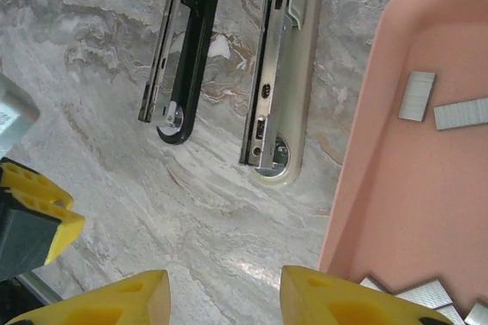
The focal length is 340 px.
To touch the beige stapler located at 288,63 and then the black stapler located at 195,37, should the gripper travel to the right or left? left
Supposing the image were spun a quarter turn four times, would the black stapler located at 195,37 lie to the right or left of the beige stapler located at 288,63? left
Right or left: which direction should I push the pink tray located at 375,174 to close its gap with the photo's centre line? left
